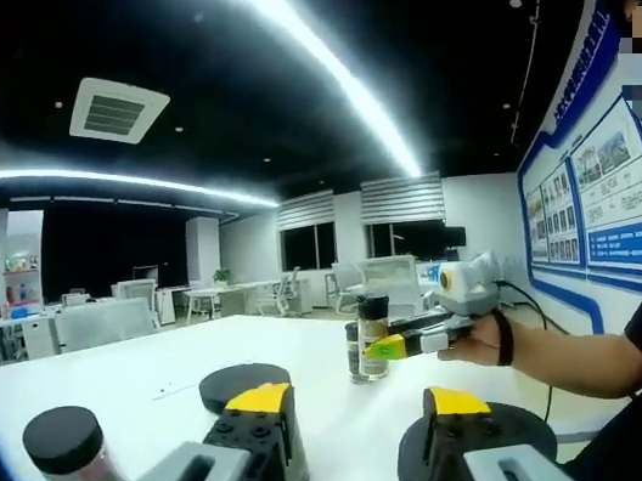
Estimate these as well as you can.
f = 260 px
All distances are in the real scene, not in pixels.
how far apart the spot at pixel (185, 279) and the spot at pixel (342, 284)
466 centimeters
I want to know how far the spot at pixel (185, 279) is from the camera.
568 centimeters
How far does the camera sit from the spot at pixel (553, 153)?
190 centimeters
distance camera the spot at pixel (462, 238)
401 centimeters
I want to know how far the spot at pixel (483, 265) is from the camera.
28 centimeters
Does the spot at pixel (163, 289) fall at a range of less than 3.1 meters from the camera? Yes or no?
No
